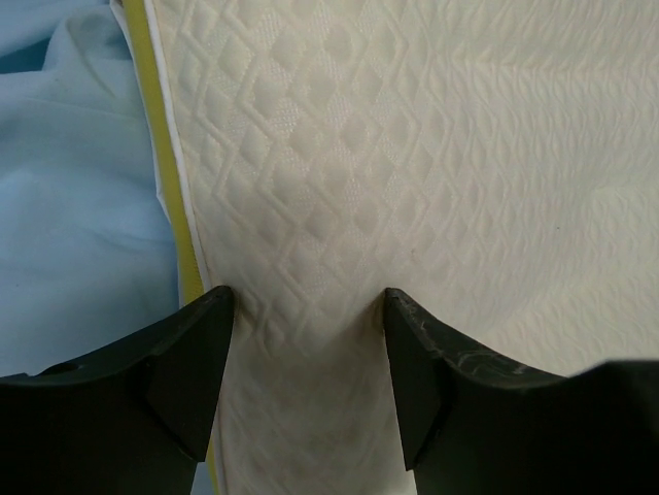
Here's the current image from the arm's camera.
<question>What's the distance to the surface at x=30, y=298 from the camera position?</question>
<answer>Approximately 0.170 m.</answer>
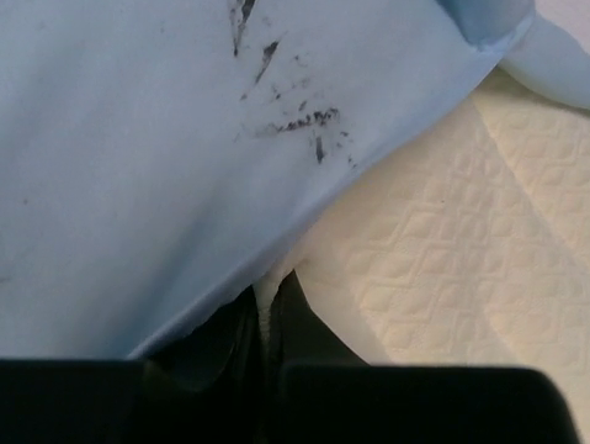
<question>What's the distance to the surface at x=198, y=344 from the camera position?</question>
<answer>Approximately 0.086 m.</answer>
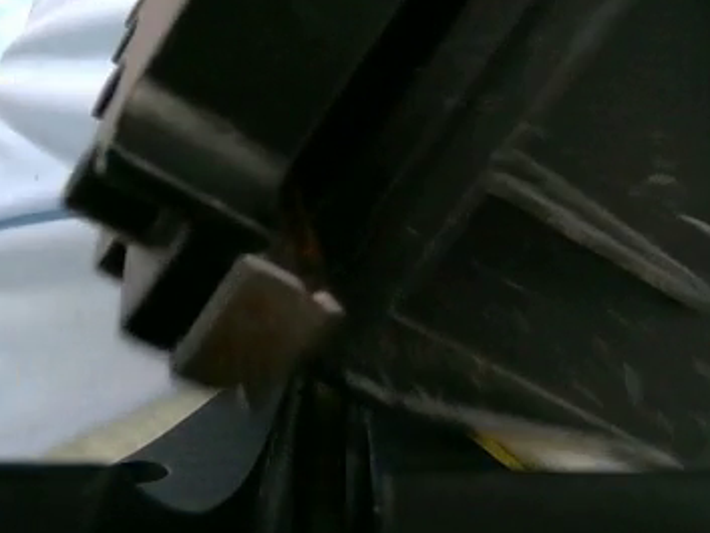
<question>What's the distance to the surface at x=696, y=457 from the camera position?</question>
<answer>Approximately 0.105 m.</answer>
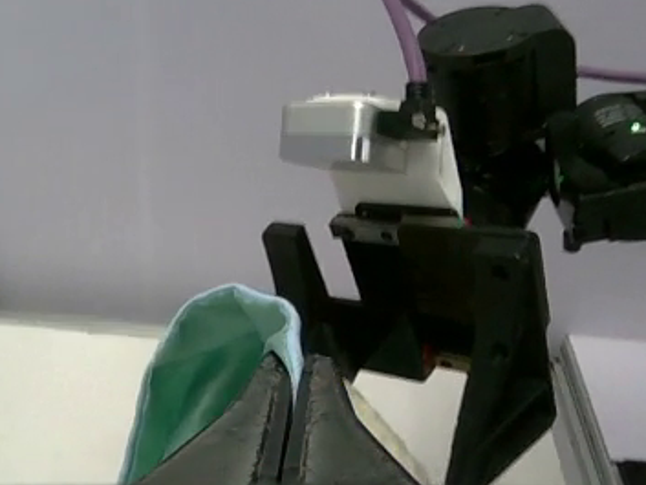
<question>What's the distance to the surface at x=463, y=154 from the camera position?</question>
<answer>Approximately 0.358 m.</answer>
